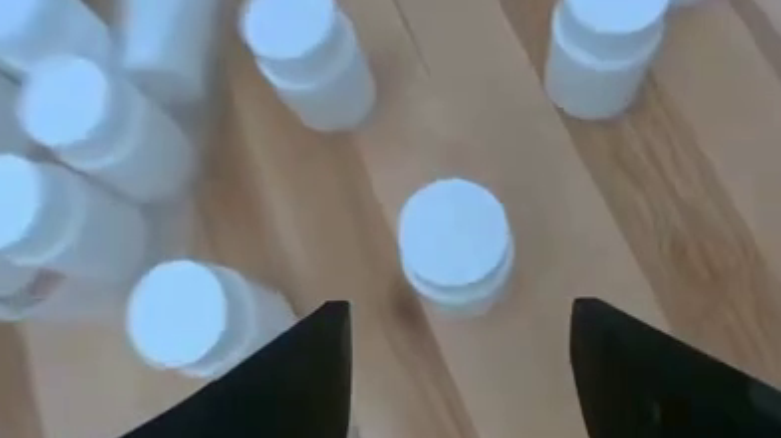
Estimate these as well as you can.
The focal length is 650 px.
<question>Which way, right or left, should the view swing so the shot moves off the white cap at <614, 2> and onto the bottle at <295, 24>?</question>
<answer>left</answer>
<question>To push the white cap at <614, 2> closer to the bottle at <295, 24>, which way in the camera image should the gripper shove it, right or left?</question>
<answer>left</answer>
